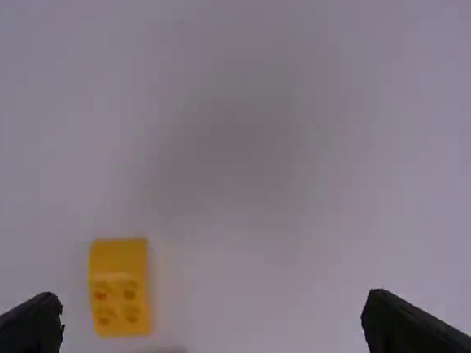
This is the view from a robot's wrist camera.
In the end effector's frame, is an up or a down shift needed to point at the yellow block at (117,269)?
Down.
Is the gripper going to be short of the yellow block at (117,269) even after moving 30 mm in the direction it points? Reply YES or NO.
YES.
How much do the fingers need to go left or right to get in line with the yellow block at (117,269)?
Left by 52 mm.
